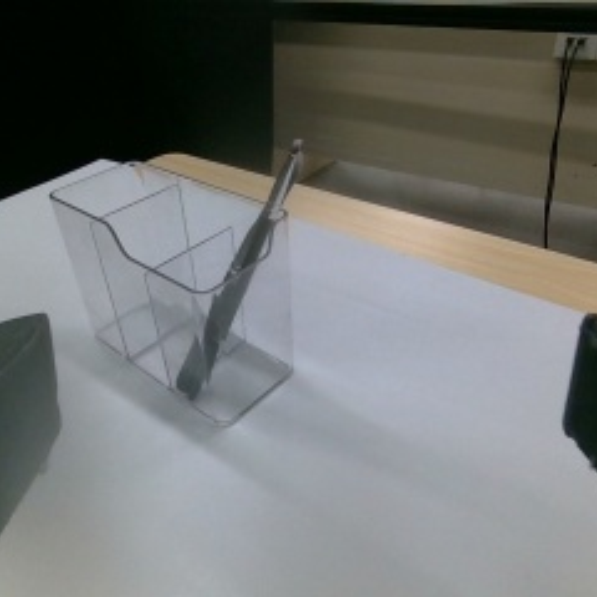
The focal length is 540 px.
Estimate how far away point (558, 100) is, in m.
1.24
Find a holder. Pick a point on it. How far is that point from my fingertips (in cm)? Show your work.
Where the fingertips would meet: at (305, 329), depth ≈ 11.2 cm
Holder: at (152, 227), depth ≈ 30.7 cm
Forward = object depth - fingertip depth = 30.7 - 11.2 = 19.5 cm
Right of the fingertips ≈ -7.1 cm
Down from the fingertips ≈ -4.6 cm
Total distance = sqrt(forward^2 + right^2 + down^2) = sqrt(19.5^2 + (-7.1)^2 + (-4.6)^2) = 21.3 cm
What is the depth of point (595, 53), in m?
1.15
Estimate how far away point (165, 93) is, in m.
1.09
